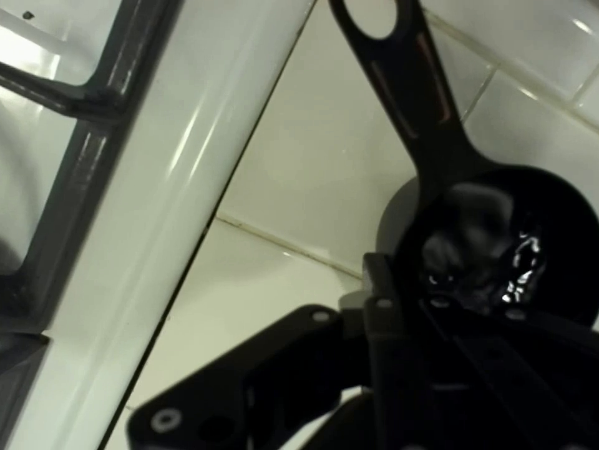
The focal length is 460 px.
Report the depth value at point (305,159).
20.3 cm
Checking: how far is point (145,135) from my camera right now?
19.3 cm
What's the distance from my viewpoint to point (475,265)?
18.5 cm
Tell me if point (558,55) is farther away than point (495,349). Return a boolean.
True
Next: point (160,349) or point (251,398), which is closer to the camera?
Point (251,398)
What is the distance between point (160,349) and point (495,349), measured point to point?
17.4 cm
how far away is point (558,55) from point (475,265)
10.0 cm
